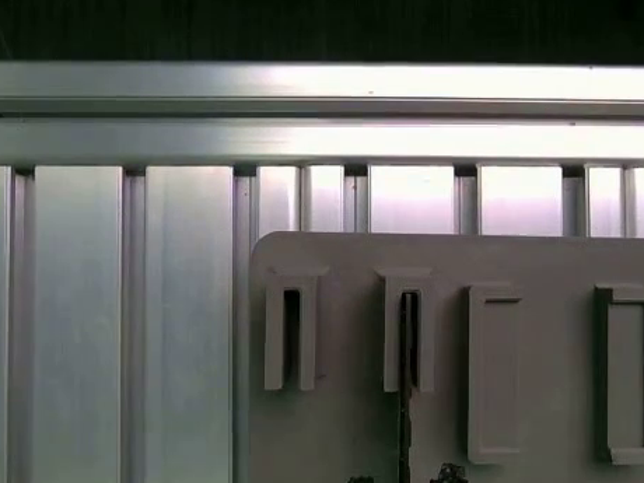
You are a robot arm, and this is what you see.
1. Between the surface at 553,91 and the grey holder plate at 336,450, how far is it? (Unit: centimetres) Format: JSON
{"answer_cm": 14.9}
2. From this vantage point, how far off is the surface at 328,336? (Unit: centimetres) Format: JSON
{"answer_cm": 19.0}
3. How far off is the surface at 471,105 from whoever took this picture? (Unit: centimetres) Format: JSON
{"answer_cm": 19.9}
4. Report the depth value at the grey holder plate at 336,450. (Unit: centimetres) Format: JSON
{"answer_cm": 18.8}
